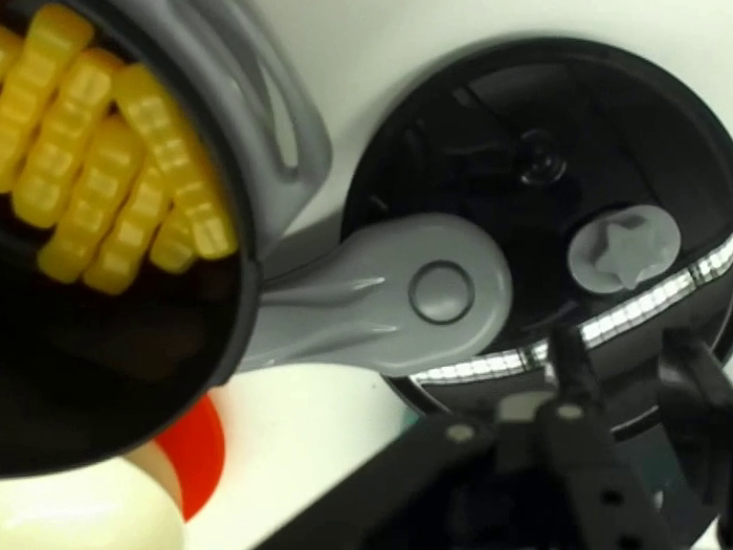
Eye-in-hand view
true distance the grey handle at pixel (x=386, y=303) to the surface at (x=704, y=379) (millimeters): 95
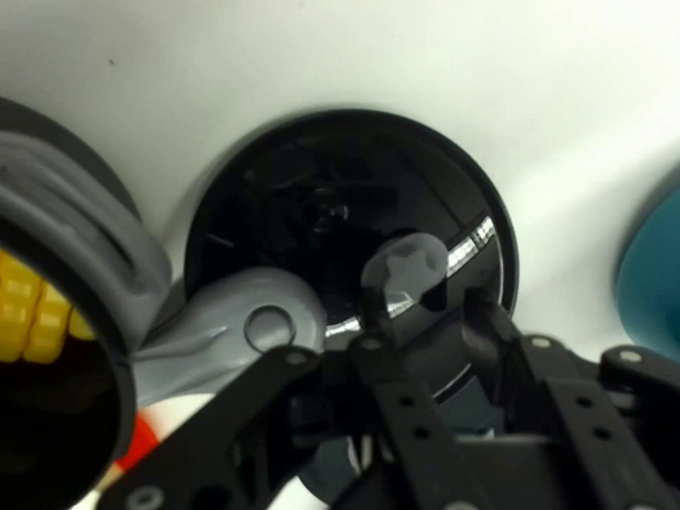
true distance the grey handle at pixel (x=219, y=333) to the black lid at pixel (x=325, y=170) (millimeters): 68
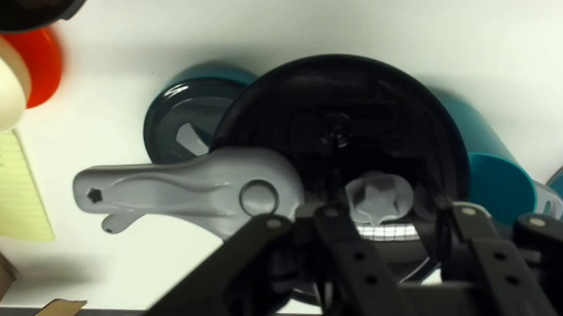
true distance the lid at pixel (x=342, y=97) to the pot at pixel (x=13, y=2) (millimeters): 203
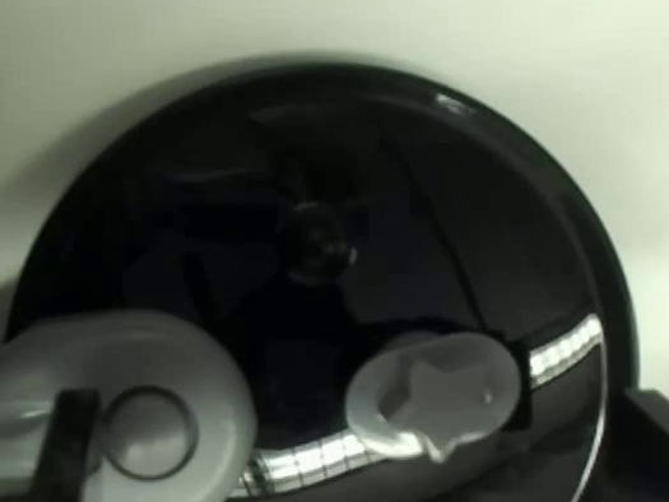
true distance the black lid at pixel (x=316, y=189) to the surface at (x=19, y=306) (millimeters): 63
